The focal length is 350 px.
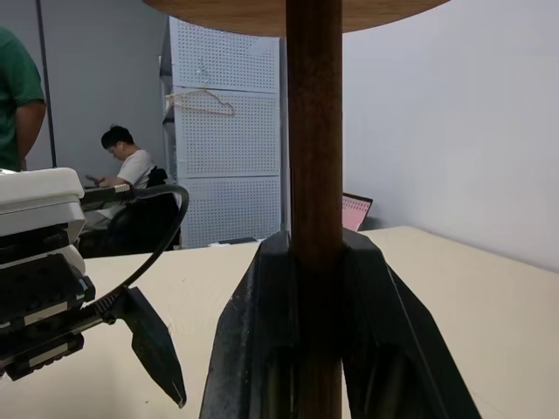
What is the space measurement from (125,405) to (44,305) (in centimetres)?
18.1

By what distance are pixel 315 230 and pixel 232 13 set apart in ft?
0.227

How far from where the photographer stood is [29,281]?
0.484ft

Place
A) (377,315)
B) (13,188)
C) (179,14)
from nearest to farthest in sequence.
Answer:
(377,315) < (179,14) < (13,188)

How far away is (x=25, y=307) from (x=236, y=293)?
0.408 ft

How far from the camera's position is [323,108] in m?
0.074

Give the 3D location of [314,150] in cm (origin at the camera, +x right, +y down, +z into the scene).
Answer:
(0.8, -1.3, 7.5)

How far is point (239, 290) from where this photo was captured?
0.071m

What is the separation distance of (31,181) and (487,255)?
2.539ft

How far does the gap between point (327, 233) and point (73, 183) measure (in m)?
0.136

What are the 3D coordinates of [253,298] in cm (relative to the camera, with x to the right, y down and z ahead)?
(-0.4, 1.7, 6.6)

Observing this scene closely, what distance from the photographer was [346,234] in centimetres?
8.6

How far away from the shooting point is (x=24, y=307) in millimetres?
144

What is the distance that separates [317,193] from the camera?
76 mm

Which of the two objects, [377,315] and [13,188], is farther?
[13,188]

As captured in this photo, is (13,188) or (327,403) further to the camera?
(13,188)

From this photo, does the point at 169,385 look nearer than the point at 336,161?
No

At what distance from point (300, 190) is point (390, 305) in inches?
1.18

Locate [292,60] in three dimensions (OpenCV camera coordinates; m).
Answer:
(0.004, -0.033, 0.076)

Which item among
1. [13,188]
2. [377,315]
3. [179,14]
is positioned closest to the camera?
[377,315]

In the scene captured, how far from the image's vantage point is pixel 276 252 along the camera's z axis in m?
0.077

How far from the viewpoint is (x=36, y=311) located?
146mm

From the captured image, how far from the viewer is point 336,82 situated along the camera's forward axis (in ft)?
0.247
